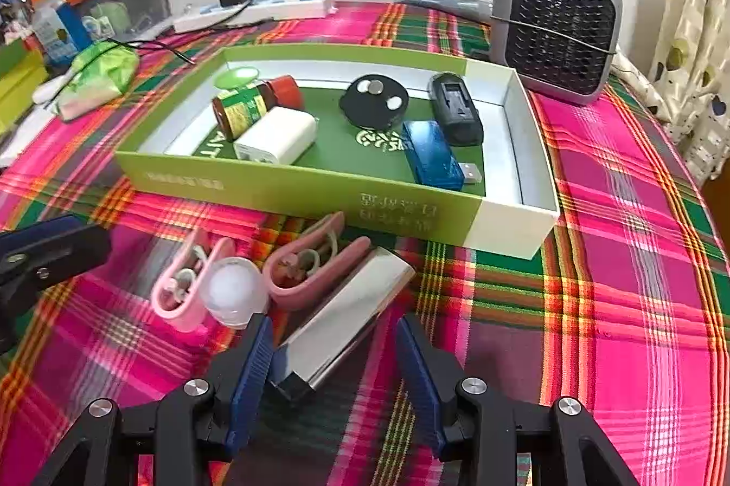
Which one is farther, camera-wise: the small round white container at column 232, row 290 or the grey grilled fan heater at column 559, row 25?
The grey grilled fan heater is the farther one.
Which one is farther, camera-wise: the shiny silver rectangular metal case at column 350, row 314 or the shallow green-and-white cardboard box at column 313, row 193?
The shallow green-and-white cardboard box is the farther one.
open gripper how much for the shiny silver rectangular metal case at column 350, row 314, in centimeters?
Just about 2.0 cm.
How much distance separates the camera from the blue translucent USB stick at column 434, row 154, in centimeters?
Depth: 16.7 cm.
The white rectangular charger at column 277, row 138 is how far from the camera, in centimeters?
Close to 17.6 cm.
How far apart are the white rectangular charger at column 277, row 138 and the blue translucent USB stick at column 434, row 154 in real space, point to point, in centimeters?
Around 8.5 cm.
